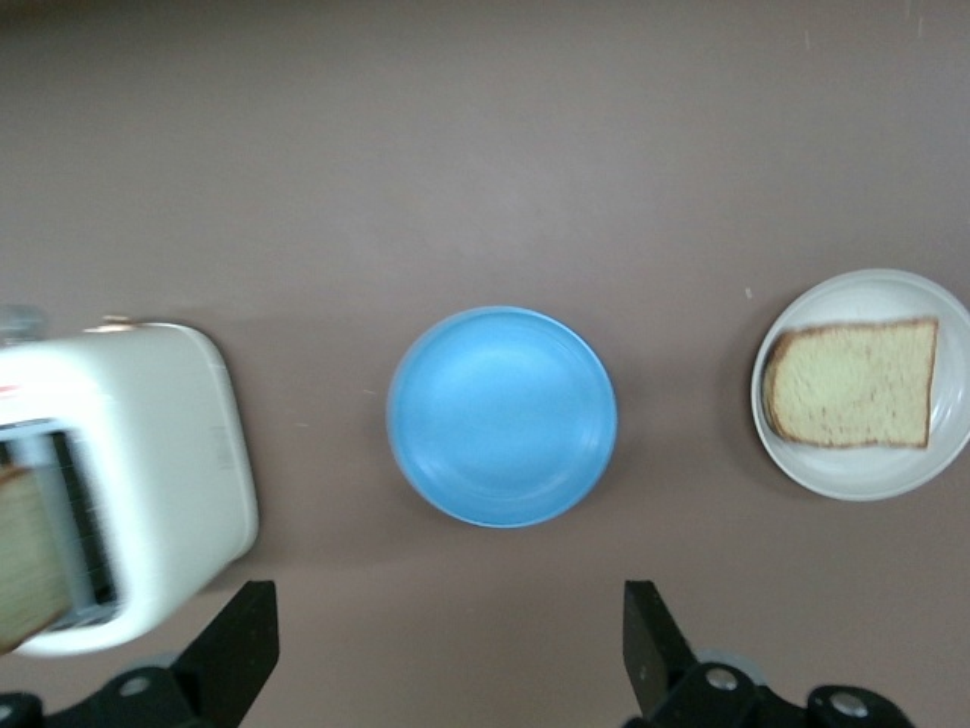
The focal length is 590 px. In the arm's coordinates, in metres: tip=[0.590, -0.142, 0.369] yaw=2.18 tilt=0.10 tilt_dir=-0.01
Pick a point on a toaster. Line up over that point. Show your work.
Toaster: pixel (129, 486)
Where the gripper would land: (501, 371)
Error right in the image: about -0.252 m
Error up in the image: about -0.051 m
Image right, in the arm's axes = (cos(yaw), sin(yaw)) = (cos(2.18), sin(2.18)) = (-0.572, 0.820)
Image up, in the arm's axes = (-sin(yaw), cos(yaw)) = (-0.820, -0.572)
Move = error right * image right + error up * image up = -0.252 * (-0.572, 0.820) + (-0.051) * (-0.820, -0.572) = (0.186, -0.177) m
Target = tip + move = (0.590, -0.142) + (0.186, -0.177) = (0.776, -0.319) m
Distance to move = sqrt(0.186^2 + (-0.177)^2) = 0.257 m
Lined up before the move (within 0.02 m)? 0.257 >= 0.02, so no
